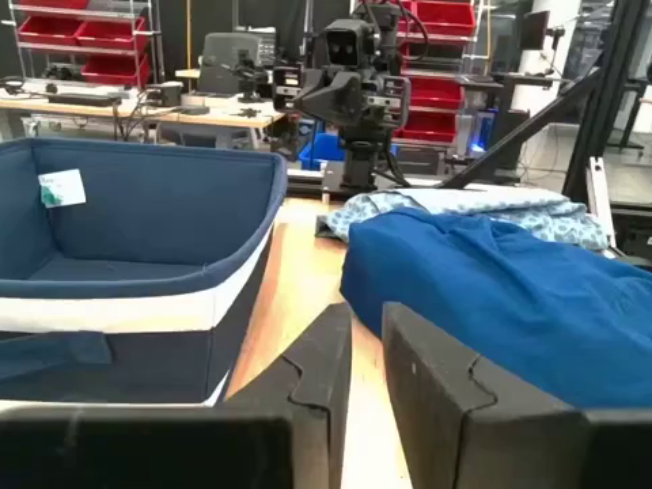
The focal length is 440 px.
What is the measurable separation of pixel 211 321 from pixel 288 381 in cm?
18.1

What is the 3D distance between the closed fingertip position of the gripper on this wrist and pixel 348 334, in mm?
24

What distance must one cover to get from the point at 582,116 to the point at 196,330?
699 millimetres

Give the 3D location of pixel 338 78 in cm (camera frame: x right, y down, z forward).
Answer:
(1.5, -19.0, 50.3)

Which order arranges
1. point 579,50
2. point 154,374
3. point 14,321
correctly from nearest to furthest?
1. point 14,321
2. point 154,374
3. point 579,50

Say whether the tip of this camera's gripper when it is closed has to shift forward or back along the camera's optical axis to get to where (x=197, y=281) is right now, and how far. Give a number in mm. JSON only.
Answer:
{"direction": "forward", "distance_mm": 111}

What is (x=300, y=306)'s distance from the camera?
438 millimetres

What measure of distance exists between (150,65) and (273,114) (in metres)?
3.21

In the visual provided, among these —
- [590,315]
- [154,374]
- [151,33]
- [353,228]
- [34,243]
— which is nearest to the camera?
[154,374]

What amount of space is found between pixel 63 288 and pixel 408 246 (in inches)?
9.89

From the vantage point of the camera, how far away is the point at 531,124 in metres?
0.69

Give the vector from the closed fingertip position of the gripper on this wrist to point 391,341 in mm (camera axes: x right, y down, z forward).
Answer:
(3, 0, -16)

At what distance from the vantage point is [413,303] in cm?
34.7

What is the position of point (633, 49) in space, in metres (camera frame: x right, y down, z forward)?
(0.437, -0.277, 0.619)

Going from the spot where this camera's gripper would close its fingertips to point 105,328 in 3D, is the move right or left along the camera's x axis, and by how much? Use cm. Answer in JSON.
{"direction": "left", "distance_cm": 12.5}

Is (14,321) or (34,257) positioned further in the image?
(34,257)

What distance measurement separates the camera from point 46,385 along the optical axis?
0.25 m

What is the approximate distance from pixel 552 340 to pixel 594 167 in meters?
0.51

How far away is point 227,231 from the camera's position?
477mm

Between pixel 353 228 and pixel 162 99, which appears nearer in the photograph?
pixel 353 228

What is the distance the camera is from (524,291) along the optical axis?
0.30 metres

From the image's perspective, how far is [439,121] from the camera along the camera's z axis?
4.10 meters

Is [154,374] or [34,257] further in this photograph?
[34,257]

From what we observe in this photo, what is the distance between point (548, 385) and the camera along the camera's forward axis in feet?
0.93

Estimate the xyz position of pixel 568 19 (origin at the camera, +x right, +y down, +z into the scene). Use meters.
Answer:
(2.055, -1.906, 3.699)

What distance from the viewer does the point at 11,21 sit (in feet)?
13.74
